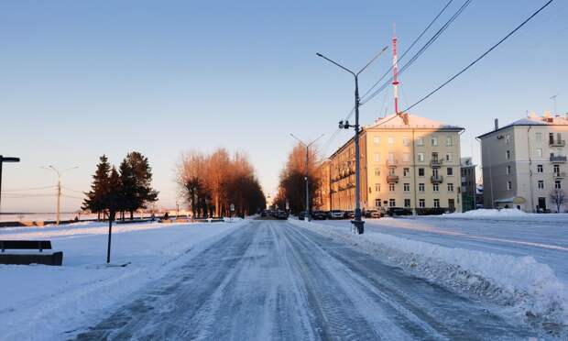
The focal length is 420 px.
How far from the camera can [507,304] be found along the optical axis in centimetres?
759

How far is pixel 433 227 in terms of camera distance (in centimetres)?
3416

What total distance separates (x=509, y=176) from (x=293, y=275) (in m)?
79.7

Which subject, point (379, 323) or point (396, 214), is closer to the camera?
point (379, 323)

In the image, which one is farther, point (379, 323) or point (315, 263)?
point (315, 263)

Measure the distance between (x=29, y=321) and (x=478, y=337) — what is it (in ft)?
21.7

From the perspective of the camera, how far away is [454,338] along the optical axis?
5734mm

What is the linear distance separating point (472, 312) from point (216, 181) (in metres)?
65.9

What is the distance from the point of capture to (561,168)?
76.9m

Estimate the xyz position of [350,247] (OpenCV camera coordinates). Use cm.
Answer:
(308, 359, 1928)

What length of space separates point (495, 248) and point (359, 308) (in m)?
11.8

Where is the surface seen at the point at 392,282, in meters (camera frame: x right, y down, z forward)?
(2.62, 2.71, 10.03)

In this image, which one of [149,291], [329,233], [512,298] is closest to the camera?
[512,298]

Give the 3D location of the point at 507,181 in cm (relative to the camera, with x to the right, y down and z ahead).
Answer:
(4272, 202, 7969)

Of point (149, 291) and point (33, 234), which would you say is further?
point (33, 234)

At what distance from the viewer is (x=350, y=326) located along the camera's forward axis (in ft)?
20.6

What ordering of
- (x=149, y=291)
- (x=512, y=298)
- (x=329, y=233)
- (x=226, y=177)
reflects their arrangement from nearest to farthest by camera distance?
1. (x=512, y=298)
2. (x=149, y=291)
3. (x=329, y=233)
4. (x=226, y=177)

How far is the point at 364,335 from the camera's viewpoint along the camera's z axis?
588cm

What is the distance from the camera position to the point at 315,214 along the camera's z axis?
66250mm

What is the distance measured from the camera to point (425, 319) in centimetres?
670

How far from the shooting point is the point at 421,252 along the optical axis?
1315 cm

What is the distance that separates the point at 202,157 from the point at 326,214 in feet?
83.2

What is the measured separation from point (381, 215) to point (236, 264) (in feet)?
200
